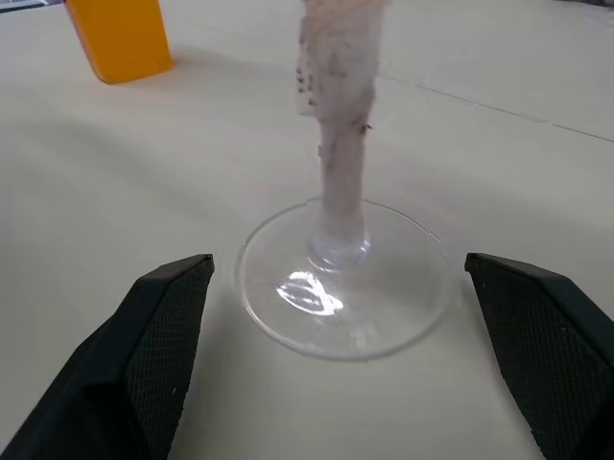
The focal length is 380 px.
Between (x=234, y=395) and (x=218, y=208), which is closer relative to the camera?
(x=234, y=395)

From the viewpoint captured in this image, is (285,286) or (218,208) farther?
(218,208)

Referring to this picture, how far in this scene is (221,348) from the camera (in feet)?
0.334

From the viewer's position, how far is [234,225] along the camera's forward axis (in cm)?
13.9

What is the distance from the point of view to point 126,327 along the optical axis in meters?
0.063

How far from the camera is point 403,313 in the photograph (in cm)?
10.7

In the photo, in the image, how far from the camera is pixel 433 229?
0.130 metres

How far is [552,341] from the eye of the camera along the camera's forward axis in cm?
6.8

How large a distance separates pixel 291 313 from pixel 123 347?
0.056 metres

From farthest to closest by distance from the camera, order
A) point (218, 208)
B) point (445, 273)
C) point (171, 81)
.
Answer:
point (171, 81), point (218, 208), point (445, 273)

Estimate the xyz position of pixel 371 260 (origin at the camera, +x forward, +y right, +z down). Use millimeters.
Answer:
(121, 22, 9)

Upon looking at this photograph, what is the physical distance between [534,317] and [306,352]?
5.5 centimetres

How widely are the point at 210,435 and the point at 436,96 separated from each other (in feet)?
0.702

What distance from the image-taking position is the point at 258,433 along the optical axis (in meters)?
0.084

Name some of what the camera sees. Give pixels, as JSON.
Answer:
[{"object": "orange drink", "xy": [120, 37]}]

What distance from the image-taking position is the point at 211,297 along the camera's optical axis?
4.54 inches

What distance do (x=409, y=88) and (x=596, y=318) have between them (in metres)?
0.200

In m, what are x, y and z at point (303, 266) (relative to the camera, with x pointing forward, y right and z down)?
(0.122, 0.000, 0.012)
